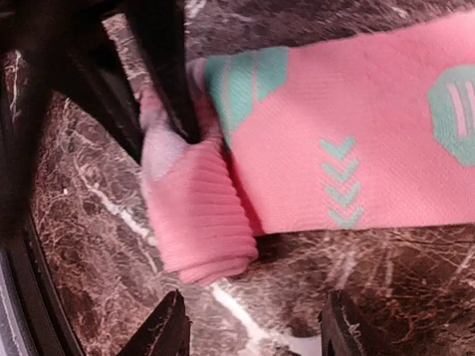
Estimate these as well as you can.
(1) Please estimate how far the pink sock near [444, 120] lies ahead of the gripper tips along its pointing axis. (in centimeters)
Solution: Estimated 4.5 centimeters.
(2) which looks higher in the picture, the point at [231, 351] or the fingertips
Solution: In the picture, the fingertips appear higher than the point at [231, 351].
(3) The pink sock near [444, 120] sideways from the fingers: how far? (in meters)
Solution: Maybe 0.071 meters to the right.
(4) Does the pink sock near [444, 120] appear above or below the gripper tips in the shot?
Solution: In the shot, the pink sock near [444, 120] is above the gripper tips.
